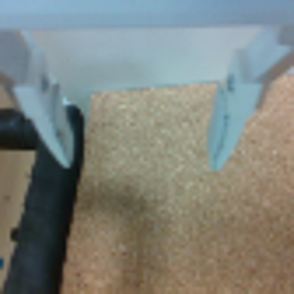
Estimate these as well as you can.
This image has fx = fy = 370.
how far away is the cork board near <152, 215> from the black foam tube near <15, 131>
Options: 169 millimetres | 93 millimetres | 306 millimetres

169 millimetres

